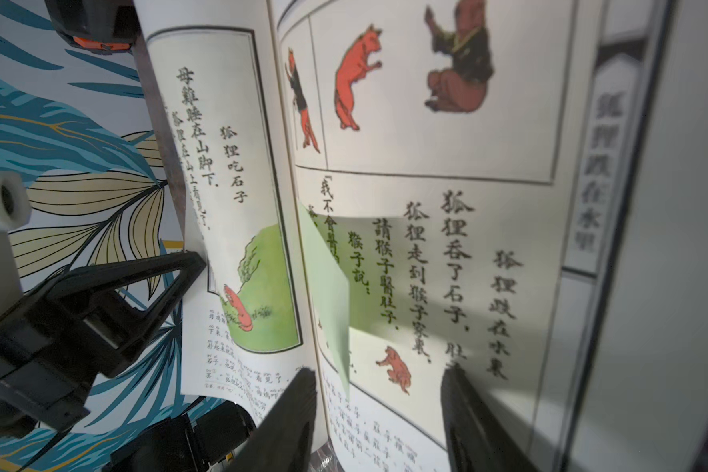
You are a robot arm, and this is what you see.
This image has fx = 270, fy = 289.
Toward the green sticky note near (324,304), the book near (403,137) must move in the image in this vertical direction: down.
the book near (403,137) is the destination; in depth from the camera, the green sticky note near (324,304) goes closer
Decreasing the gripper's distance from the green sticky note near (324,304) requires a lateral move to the left.
